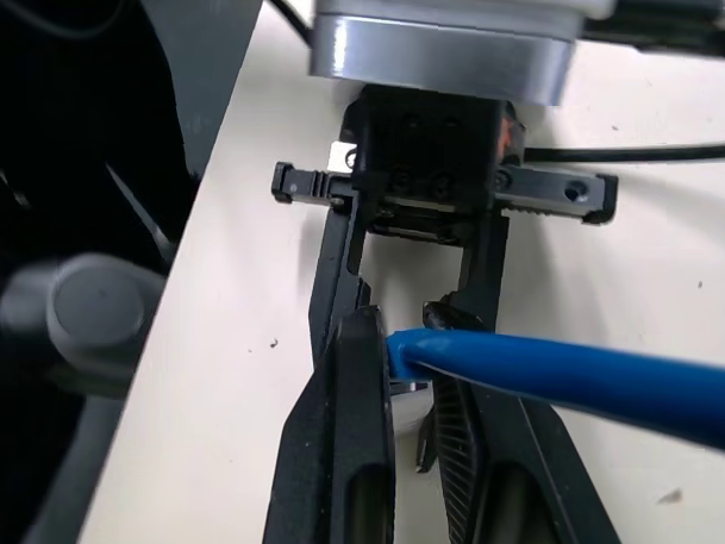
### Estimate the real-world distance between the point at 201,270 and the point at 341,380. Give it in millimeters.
127

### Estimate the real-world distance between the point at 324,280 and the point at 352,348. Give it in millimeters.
57

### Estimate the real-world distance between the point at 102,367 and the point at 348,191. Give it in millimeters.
245

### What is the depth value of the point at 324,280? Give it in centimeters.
13.2

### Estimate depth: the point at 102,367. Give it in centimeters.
29.7

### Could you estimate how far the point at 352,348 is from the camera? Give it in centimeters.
7.7

